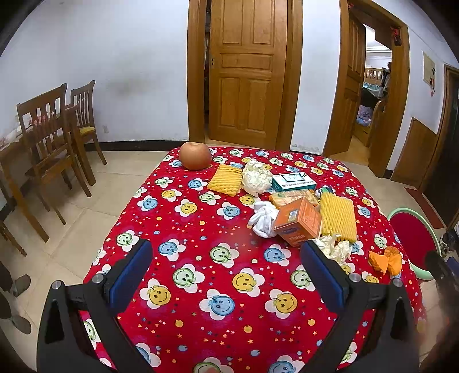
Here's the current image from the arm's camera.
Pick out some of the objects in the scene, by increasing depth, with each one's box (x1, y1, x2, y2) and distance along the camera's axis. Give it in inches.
1. crumpled white paper: [313, 234, 352, 265], 6.7 in
2. orange cardboard box: [274, 197, 322, 247], 7.6 in
3. crumpled white paper: [248, 201, 279, 238], 8.8 in
4. yellow snack package: [269, 189, 319, 209], 11.6 in
5. crumpled white paper: [242, 159, 273, 197], 12.5 in
6. teal and white box: [272, 172, 317, 192], 13.2 in
7. brown round fruit: [179, 142, 211, 170], 15.0 in
8. wooden door: [209, 0, 287, 149], 56.3 in

